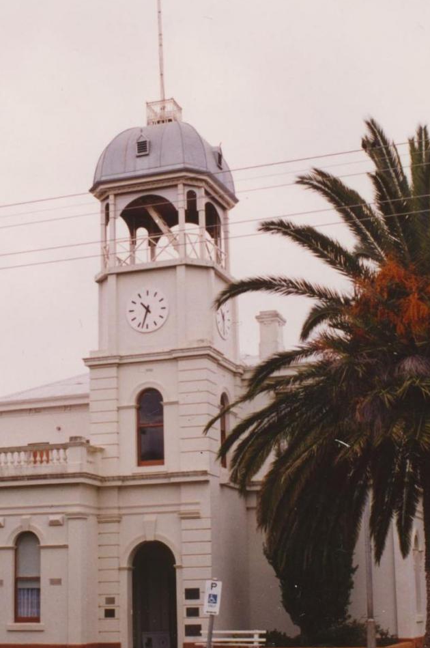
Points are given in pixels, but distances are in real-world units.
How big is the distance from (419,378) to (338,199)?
3.72 m

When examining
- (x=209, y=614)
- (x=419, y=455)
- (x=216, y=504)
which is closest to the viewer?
(x=209, y=614)

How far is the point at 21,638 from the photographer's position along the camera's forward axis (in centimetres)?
3266

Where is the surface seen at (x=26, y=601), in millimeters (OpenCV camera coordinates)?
(-5603, 8278, 33145)

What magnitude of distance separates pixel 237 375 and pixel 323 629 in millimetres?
8575

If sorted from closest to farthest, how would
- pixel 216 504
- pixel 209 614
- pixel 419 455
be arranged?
pixel 209 614 → pixel 419 455 → pixel 216 504

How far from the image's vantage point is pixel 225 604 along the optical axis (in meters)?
33.5

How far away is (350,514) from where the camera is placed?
21016 mm

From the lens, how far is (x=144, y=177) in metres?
35.1

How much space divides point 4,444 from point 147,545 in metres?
11.6

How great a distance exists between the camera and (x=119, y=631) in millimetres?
32869

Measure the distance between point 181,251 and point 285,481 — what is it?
16294 mm

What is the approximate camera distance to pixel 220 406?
3457cm

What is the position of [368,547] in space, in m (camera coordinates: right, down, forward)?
(3.68, 5.37, 26.84)

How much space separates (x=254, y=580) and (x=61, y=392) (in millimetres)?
13349

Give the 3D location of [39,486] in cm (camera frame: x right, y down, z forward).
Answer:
(-521, 483, 3314)

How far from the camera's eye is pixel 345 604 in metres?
32.7

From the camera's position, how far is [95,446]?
34.1 metres

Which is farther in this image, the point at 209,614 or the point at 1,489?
the point at 1,489

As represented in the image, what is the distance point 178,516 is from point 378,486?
13.0m

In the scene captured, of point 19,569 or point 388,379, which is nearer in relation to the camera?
point 388,379

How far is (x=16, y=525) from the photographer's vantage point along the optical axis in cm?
3336

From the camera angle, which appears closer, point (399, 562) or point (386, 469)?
point (386, 469)
